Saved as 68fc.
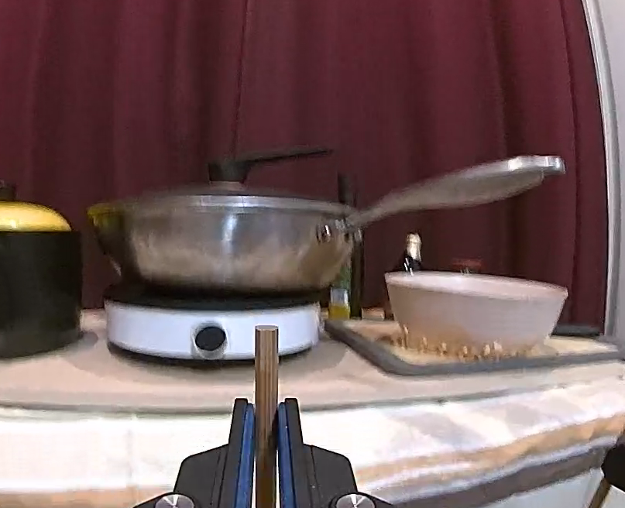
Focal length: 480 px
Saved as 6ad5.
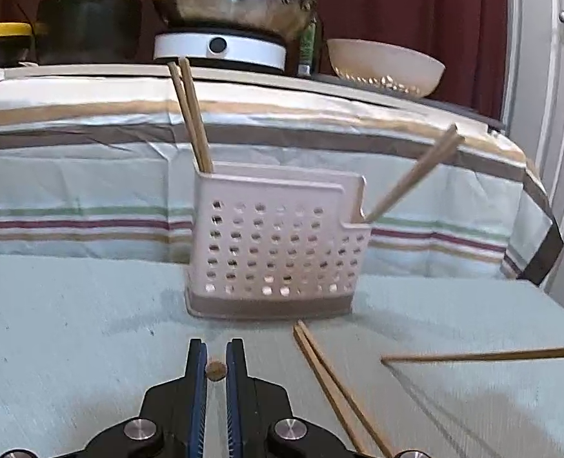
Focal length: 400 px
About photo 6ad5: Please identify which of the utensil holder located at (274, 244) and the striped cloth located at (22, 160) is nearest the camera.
utensil holder
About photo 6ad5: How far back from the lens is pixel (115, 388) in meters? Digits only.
0.270
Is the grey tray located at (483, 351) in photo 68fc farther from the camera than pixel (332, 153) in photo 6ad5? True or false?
false
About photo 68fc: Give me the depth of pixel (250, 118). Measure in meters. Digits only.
0.851
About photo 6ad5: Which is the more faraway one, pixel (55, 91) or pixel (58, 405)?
pixel (55, 91)
